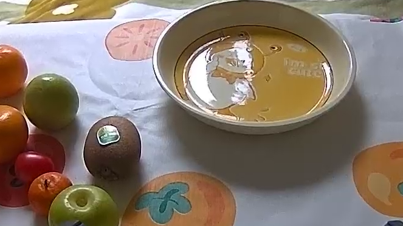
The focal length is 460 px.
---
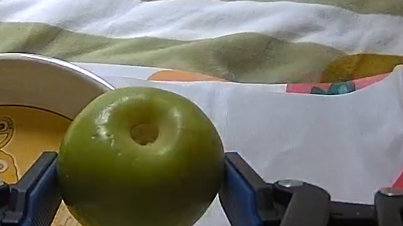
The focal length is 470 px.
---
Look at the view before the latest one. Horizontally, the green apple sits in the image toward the left.
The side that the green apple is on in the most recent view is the left.
